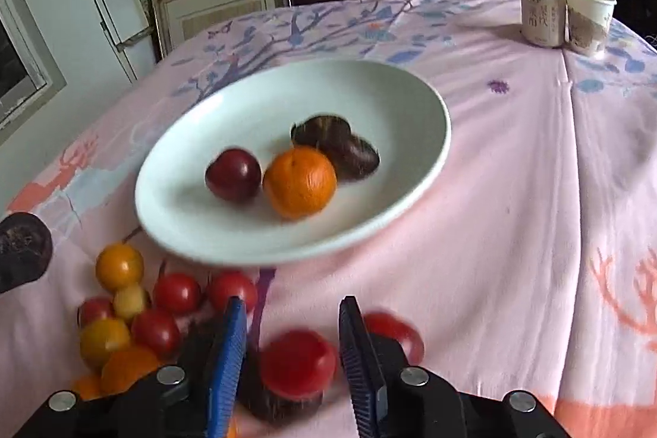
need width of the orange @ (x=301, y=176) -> Approx. 4.4 cm
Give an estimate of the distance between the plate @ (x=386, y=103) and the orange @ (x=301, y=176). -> Approx. 13.7 cm
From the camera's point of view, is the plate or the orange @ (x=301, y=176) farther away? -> The plate
